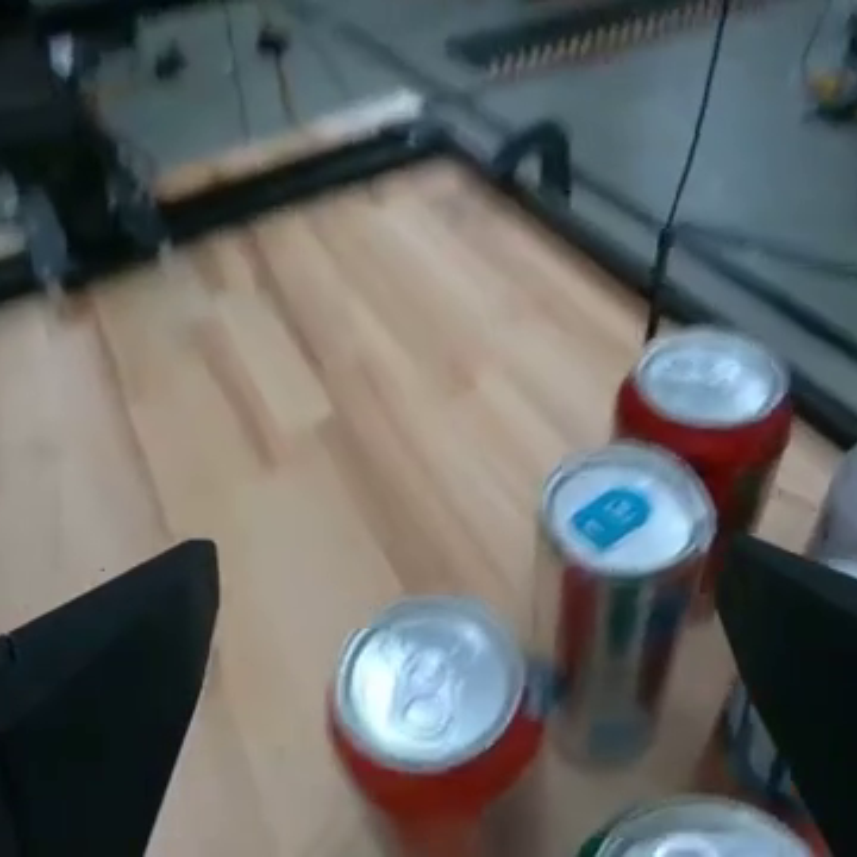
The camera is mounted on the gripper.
Hey, how wide's the can seen at <629, 520>? A rough figure will do. Don't use digits.
two inches

